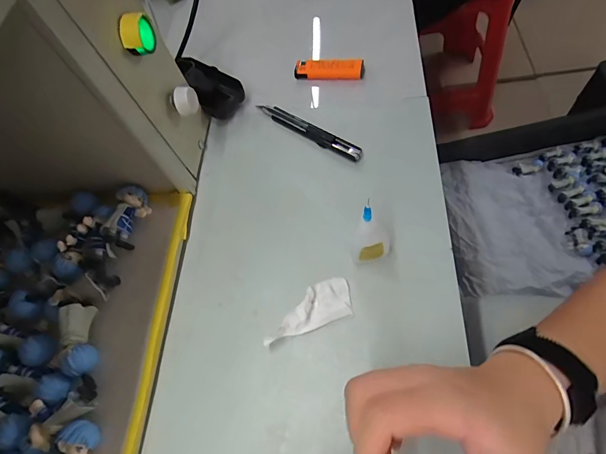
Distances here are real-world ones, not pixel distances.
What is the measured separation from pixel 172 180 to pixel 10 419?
234 millimetres

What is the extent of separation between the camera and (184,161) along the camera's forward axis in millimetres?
374

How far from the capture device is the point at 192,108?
35.1cm

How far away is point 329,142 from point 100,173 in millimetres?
231

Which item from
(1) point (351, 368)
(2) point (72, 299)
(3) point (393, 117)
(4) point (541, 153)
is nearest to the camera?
(1) point (351, 368)

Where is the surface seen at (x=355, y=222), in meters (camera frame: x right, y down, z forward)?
(0.051, -0.005, 0.354)

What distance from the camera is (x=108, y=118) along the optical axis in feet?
0.944

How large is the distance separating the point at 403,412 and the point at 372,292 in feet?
0.432

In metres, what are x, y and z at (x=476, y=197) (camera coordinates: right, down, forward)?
(0.399, -0.068, 0.846)

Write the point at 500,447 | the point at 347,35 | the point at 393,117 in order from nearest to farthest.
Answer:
the point at 500,447 → the point at 393,117 → the point at 347,35

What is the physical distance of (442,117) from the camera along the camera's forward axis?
1.158 metres

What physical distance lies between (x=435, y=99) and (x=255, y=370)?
42.00 inches

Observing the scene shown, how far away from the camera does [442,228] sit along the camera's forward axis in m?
0.337

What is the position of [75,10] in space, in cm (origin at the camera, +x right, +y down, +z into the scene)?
(-14.9, -14.2, 24.2)

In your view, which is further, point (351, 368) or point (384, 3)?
point (384, 3)

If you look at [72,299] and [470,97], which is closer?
[72,299]

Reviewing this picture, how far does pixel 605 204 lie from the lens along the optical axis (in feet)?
2.570

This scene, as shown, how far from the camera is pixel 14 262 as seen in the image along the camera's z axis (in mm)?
356

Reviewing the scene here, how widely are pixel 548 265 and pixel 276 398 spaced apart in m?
0.695

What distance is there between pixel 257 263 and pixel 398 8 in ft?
1.488

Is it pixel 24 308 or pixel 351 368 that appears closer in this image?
pixel 351 368

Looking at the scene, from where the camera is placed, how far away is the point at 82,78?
0.836 feet

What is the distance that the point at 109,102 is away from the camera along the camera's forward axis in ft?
0.903
